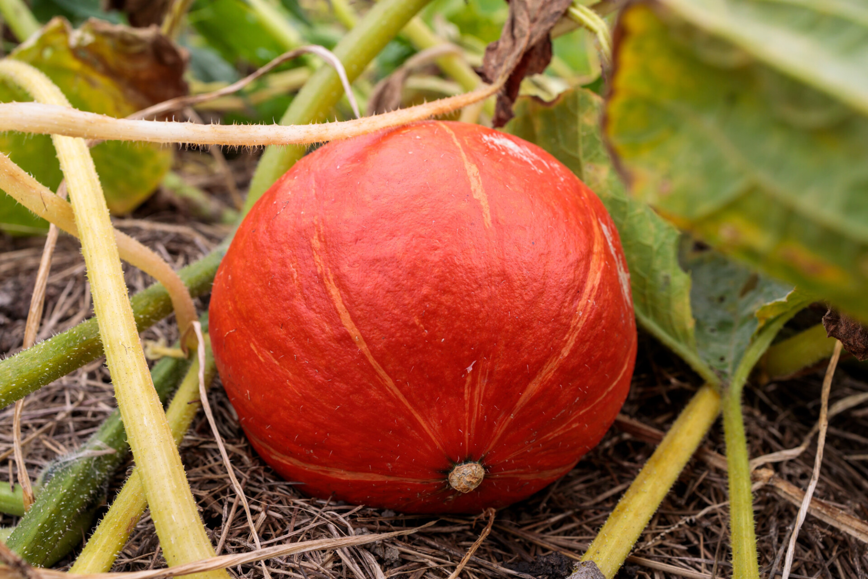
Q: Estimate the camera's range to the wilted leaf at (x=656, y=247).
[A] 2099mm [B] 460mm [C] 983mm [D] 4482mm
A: [B] 460mm
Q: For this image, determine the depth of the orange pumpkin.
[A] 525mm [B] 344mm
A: [B] 344mm
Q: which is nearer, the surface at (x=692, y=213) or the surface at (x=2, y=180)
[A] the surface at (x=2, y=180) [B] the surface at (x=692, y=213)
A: [B] the surface at (x=692, y=213)
